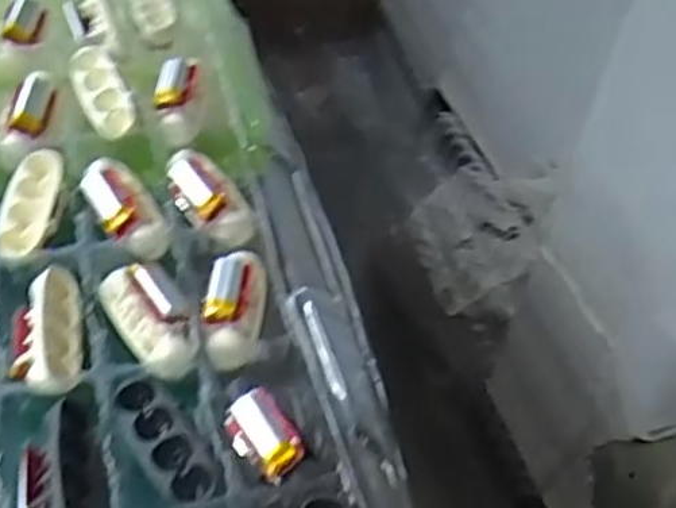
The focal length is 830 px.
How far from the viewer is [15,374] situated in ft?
1.179

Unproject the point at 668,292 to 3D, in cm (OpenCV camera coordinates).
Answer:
(43.4, 5.0, 110.0)

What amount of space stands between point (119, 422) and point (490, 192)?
1091mm

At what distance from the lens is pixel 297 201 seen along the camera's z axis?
436 millimetres

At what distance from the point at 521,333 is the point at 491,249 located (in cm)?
16.3

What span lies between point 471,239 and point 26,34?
899 mm

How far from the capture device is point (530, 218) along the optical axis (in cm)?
136.7

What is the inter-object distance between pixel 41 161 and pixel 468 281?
0.891 meters

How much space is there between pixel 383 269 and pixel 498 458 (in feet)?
1.256

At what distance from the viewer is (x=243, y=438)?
0.336 metres

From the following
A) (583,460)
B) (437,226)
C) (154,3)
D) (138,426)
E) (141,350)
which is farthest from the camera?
(437,226)

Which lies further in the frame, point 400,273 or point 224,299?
point 400,273

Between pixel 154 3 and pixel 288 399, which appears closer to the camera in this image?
pixel 288 399

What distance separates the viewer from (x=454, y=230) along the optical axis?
1329 millimetres

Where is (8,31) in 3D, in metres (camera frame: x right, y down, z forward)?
(-0.188, -0.127, 0.468)

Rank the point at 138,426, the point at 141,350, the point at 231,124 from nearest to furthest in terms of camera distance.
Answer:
the point at 138,426
the point at 141,350
the point at 231,124

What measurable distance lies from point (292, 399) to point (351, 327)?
0.140ft

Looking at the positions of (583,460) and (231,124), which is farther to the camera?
(583,460)

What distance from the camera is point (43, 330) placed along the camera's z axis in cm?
35.9

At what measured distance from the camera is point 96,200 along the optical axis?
0.411m

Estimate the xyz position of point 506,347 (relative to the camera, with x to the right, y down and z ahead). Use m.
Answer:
(0.233, 0.130, 1.152)

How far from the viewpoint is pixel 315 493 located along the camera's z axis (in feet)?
1.047

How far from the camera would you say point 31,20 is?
48.4 centimetres
